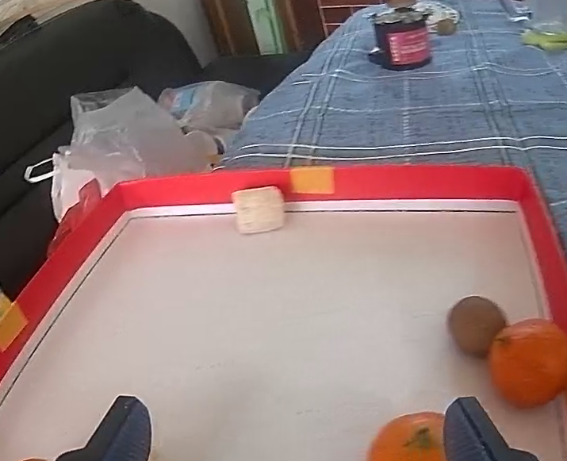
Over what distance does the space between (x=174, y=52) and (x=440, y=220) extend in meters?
1.177

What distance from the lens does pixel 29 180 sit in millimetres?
880

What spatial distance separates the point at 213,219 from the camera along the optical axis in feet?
0.984

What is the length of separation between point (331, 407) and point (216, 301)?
86 mm

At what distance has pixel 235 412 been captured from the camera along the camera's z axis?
182 mm

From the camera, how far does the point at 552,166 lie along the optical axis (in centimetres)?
28.8

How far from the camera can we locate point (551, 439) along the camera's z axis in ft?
0.475

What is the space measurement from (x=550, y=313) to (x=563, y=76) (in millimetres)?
314

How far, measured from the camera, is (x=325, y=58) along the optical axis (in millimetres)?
514

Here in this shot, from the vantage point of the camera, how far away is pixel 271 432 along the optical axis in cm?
17.1

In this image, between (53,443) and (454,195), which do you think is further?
(454,195)

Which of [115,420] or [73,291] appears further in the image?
[73,291]

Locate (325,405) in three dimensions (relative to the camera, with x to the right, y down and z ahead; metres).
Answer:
(0.016, 0.066, 0.178)

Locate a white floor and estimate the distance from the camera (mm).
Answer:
(197,305), 238 mm

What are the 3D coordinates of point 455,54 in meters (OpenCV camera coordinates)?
(0.183, -0.193, 0.482)

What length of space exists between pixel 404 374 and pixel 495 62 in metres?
0.386

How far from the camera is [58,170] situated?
2.757 feet

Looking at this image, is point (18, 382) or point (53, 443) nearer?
point (53, 443)
